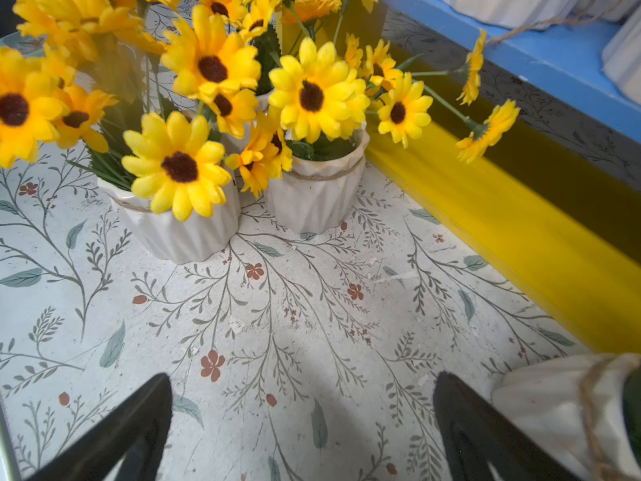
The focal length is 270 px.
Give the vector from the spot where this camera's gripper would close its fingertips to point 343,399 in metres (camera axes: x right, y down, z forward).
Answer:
(0.020, 0.058, 0.101)

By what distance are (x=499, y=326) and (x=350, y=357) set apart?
0.134 meters

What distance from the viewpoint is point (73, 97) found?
124 millimetres

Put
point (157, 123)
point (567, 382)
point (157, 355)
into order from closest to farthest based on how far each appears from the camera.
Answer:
point (157, 123) < point (567, 382) < point (157, 355)

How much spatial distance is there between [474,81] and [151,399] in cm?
22.2

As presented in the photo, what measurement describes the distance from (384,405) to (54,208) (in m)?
0.333

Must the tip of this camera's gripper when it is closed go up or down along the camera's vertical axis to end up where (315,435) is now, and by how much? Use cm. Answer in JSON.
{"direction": "down", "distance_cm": 7.3}

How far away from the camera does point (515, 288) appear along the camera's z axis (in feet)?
0.845

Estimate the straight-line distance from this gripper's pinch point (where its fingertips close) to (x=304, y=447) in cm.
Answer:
11.5

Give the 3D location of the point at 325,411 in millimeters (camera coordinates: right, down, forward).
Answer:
(3, 112, 192)

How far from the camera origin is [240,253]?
0.244 m

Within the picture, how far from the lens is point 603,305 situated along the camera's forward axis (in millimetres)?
249

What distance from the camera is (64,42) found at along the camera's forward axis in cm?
11.5

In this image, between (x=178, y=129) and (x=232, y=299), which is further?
(x=232, y=299)

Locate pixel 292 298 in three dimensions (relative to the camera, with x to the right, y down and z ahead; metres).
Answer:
(-0.024, 0.046, 0.229)

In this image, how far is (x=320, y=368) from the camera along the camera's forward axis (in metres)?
0.205

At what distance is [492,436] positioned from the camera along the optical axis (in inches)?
2.77

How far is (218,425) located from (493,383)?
20.5cm

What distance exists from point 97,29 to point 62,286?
0.195 m

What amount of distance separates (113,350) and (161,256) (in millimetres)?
73

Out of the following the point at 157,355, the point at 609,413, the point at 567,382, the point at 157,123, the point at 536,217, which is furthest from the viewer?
the point at 536,217

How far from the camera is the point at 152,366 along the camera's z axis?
0.192m

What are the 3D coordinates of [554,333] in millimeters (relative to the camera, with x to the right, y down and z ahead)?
(199, 74, 241)

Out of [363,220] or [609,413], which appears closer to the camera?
[609,413]

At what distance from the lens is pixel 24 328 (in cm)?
19.3

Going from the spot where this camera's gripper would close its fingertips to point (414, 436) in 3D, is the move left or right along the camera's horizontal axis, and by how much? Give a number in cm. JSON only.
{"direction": "right", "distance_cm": 6.8}
